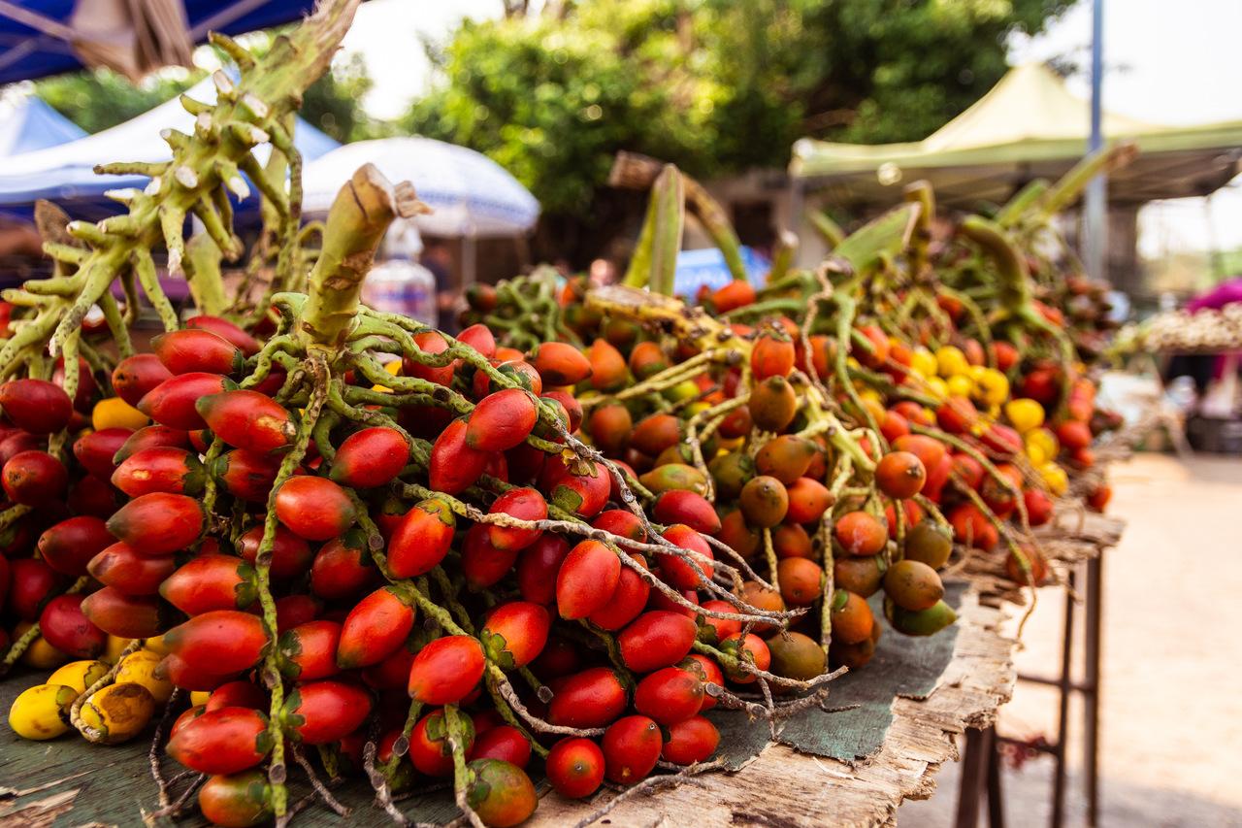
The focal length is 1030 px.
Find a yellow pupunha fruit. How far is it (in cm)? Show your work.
Position in the image: (119, 712)
Edges: (85, 722), (154, 699)
Span in pixels = √((154 - 85)² + (722 - 699)²) = 73 px
True span ≈ 3.7 cm
Depth = focal length · true span / span in pixels = 1030 · 3.7 / 73 = 52.2 cm
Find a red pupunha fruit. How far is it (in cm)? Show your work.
Position in the image: (222, 741)
Edges: (168, 749), (269, 734)
Span in pixels = √((269 - 168)² + (749 - 734)²) = 102 px
True span ≈ 4.8 cm
Depth = focal length · true span / span in pixels = 1030 · 4.8 / 102 = 48.5 cm
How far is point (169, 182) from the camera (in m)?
0.586
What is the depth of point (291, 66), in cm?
60.9
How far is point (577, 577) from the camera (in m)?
0.495
